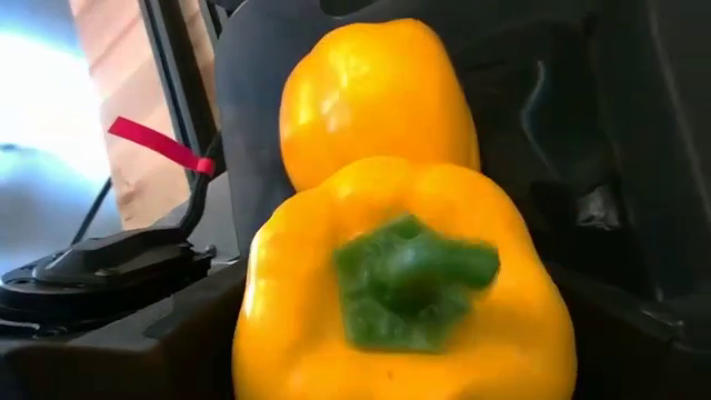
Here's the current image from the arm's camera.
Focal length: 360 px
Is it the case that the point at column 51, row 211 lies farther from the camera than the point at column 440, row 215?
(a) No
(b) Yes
b
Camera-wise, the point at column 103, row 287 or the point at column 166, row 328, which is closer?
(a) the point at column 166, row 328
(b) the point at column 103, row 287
a
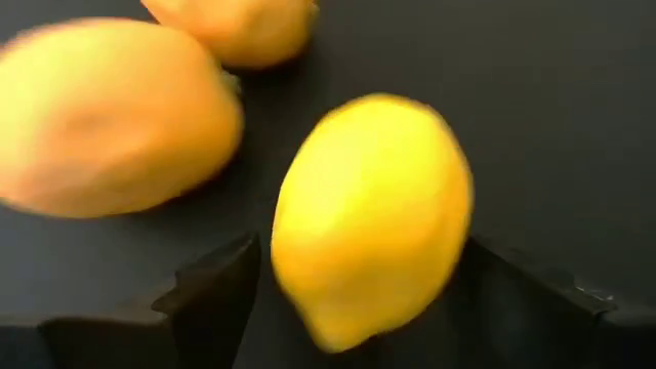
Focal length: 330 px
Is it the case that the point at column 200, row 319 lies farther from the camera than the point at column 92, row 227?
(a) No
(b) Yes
a
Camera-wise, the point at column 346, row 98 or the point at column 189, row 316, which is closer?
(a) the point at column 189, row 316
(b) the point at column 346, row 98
a
